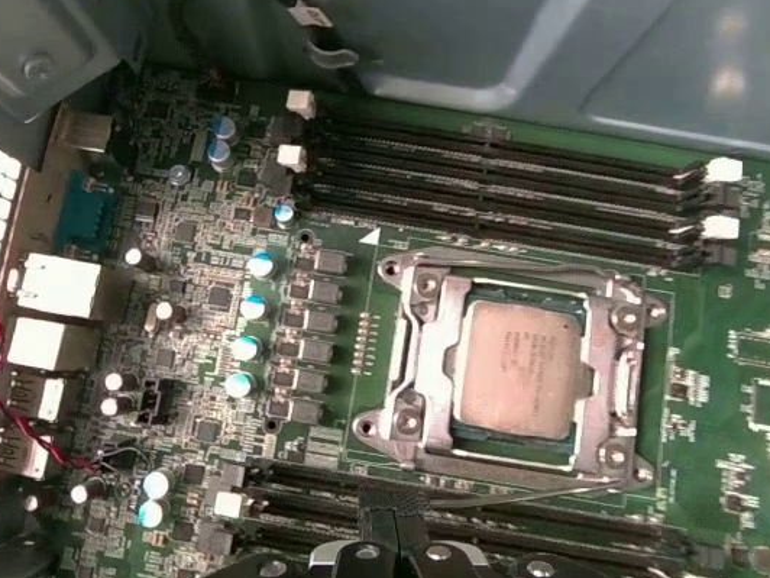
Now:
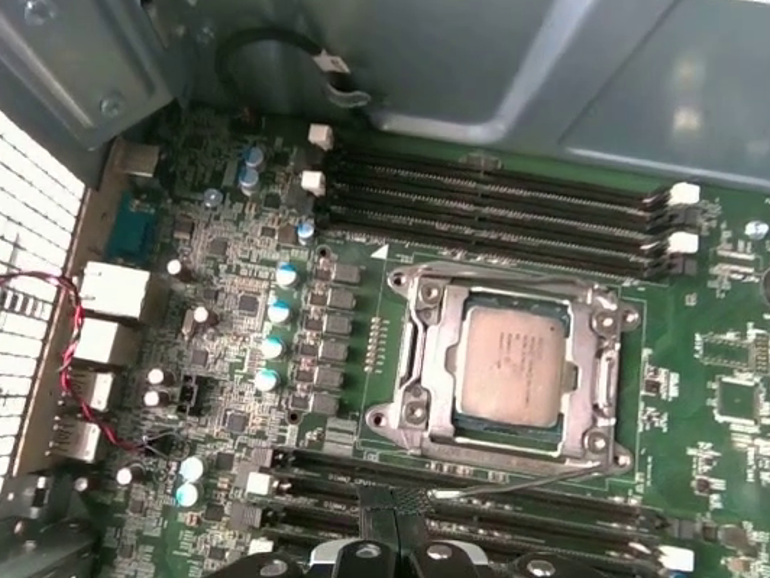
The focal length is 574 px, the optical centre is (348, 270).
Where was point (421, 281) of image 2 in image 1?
[417, 271]
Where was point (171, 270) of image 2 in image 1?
[130, 259]
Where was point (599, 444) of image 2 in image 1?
[618, 457]
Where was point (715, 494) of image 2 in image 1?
[747, 512]
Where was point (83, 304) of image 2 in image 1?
[21, 304]
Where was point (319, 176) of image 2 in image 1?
[298, 150]
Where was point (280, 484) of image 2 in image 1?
[254, 503]
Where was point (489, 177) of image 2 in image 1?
[497, 150]
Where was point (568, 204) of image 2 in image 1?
[587, 182]
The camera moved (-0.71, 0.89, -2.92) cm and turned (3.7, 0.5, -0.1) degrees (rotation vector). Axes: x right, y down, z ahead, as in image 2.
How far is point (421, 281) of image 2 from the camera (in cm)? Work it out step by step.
Same point in image 1: (417, 271)
Lens distortion: small
With the camera's turn undone = (417, 271) rotated by (-3.7, -0.5, 0.1) degrees = (412, 308)
Disparity in y = 308 - 281 = 27 px
Pixels from centre = 308 - 270 = 38 px
Depth = (focal length * move down - pixels from centre * move ahead) / disparity = (574 * 0.89 - 38 * (-2.92)) / 27 = (510.86 - (-110.96)) / 27 = 621.82 / 27 = 23.0 cm
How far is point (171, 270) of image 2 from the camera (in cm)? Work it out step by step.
Same point in image 1: (130, 259)
Lens distortion: small
With the camera's turn undone = (130, 259) rotated by (-3.7, -0.5, 0.1) degrees = (124, 296)
Disparity in x = 124 - 171 = -47 px
Pixels from centre = 124 - 348 = -224 px
Depth = (focal length * move right - pixels from centre * move ahead) / disparity = (574 * (-0.71) - (-224) * (-2.92)) / (-47) = (-407.54 - 654.08) / (-47) = -1061.62 / (-47) = 22.6 cm
